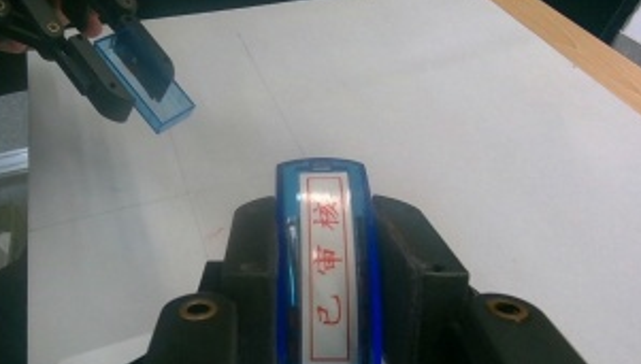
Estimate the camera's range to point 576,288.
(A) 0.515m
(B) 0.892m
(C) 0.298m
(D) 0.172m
(C) 0.298m
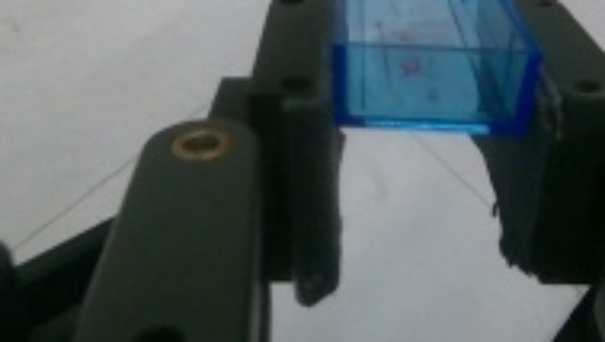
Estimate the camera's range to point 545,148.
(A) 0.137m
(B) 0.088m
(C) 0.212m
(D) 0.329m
(B) 0.088m
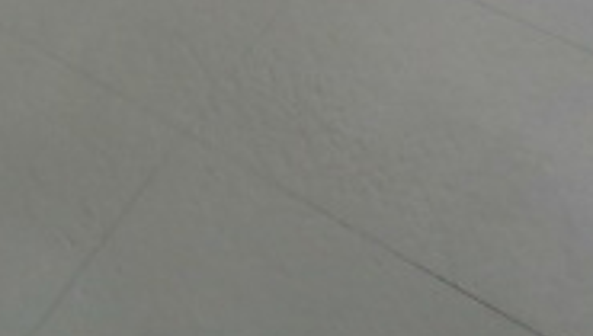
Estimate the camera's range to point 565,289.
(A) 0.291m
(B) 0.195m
(B) 0.195m
